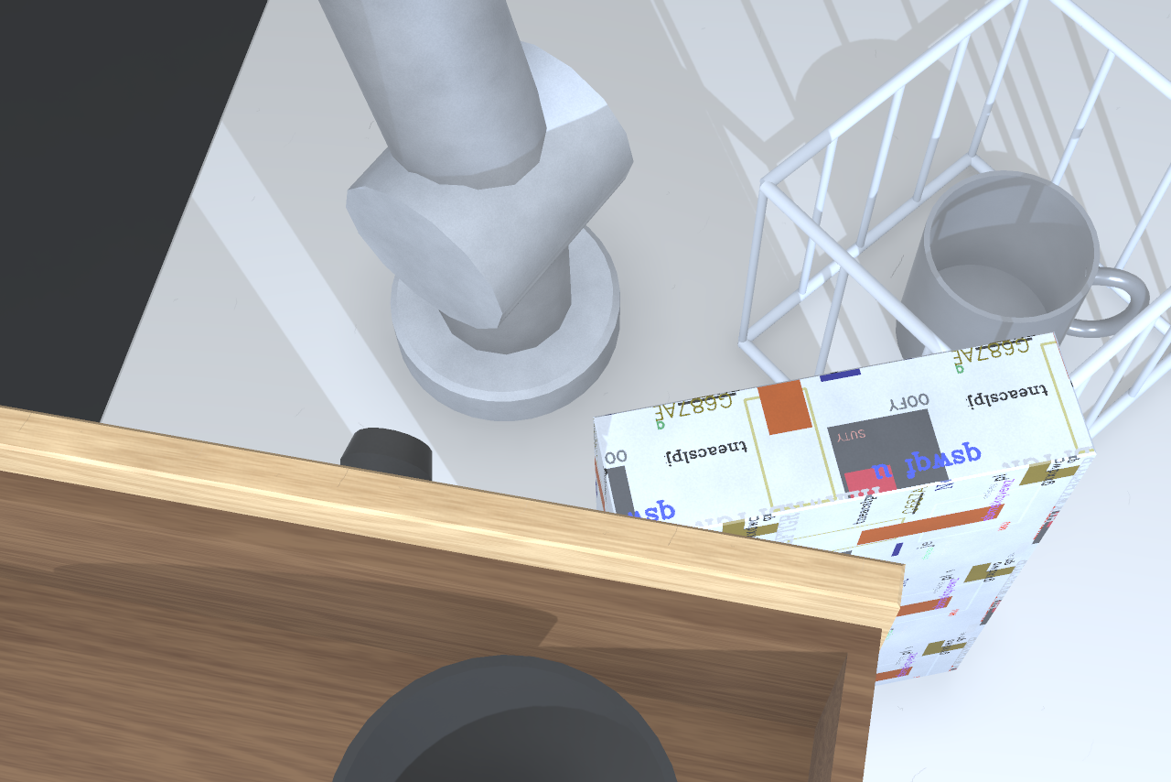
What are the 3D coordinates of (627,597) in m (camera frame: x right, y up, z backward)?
(0.011, -0.055, -0.457)

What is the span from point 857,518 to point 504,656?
238 millimetres

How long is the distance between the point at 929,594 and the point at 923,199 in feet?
1.083

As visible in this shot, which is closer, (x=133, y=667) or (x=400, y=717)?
(x=400, y=717)

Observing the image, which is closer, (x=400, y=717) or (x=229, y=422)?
(x=400, y=717)

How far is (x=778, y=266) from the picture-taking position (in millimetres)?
1013

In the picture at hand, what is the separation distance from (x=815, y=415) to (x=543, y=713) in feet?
0.708

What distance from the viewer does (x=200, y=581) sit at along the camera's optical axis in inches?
20.03

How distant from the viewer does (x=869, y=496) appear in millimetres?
634

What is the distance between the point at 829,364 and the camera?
0.985 metres

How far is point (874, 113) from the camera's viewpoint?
1056mm

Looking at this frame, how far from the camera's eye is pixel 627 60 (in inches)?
42.36

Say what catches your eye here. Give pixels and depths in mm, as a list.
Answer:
- mug (1009, 266): 996 mm

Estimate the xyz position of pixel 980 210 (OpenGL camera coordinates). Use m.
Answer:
(0.218, 0.100, -0.949)

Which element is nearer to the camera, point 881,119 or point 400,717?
point 400,717

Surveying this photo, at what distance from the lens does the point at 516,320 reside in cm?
92.0

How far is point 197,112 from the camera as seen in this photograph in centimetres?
215.5

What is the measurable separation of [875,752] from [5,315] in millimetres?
1448
